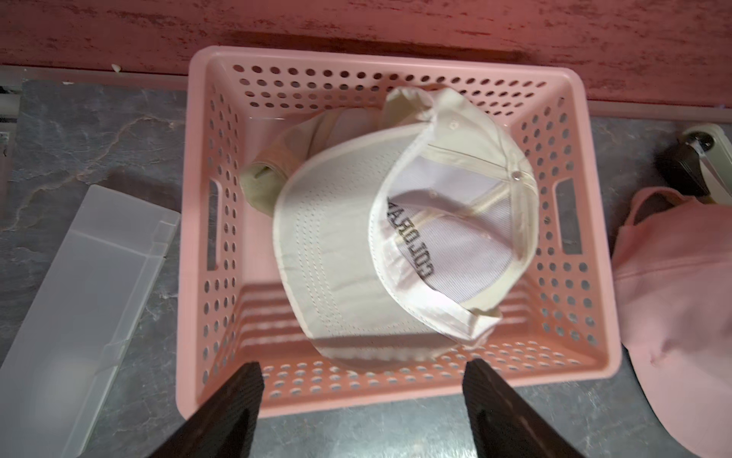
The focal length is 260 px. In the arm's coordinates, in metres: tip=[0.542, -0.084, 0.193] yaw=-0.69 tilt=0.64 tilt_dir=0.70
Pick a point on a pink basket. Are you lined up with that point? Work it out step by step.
Pink basket: pixel (396, 396)
Going straight down, the gripper lands at: (343, 316)
Gap right in the image ≈ 0.037 m
Gap up in the image ≈ -0.049 m
Image right, in the arm's axes = (cos(yaw), sin(yaw)) = (cos(-0.69), sin(-0.69)) = (0.771, -0.637)
Image up, in the arm's axes = (-sin(yaw), cos(yaw)) = (0.637, 0.771)
Move = gap right × image right + gap up × image up = 0.037 × (0.771, -0.637) + (-0.049) × (0.637, 0.771) = (-0.003, -0.061) m
Target = tip + move = (0.542, -0.084) + (-0.003, -0.061) = (0.539, -0.145) m
Length of the move = √((-0.003)² + (-0.061)²) = 0.061 m
Lined up (within 0.02 m)? 0.061 ≥ 0.02, so no
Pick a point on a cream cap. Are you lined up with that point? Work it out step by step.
Cream cap: pixel (356, 257)
Going straight down, the gripper lands at: (343, 316)
Gap right in the image ≈ 0.009 m
Gap up in the image ≈ 0.045 m
Image right, in the arm's axes = (cos(yaw), sin(yaw)) = (cos(-0.69), sin(-0.69)) = (0.771, -0.637)
Image up, in the arm's axes = (-sin(yaw), cos(yaw)) = (0.637, 0.771)
Move = gap right × image right + gap up × image up = 0.009 × (0.771, -0.637) + 0.045 × (0.637, 0.771) = (0.036, 0.029) m
Target = tip + move = (0.542, -0.084) + (0.036, 0.029) = (0.578, -0.055) m
Length of the move = √(0.036² + 0.029²) = 0.046 m
Lined up (within 0.02 m)? 0.046 ≥ 0.02, so no
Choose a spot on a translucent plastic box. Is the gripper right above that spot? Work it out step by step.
Translucent plastic box: pixel (79, 297)
Going straight down, the gripper lands at: (343, 316)
Gap right in the image ≈ -0.223 m
Gap up in the image ≈ 0.014 m
Image right, in the arm's axes = (cos(yaw), sin(yaw)) = (cos(-0.69), sin(-0.69)) = (0.771, -0.637)
Image up, in the arm's axes = (-sin(yaw), cos(yaw)) = (0.637, 0.771)
Move = gap right × image right + gap up × image up = -0.223 × (0.771, -0.637) + 0.014 × (0.637, 0.771) = (-0.163, 0.153) m
Target = tip + move = (0.542, -0.084) + (-0.163, 0.153) = (0.379, 0.069) m
Length of the move = √((-0.163)² + 0.153²) = 0.224 m
Lined up (within 0.02 m)? 0.224 ≥ 0.02, so no
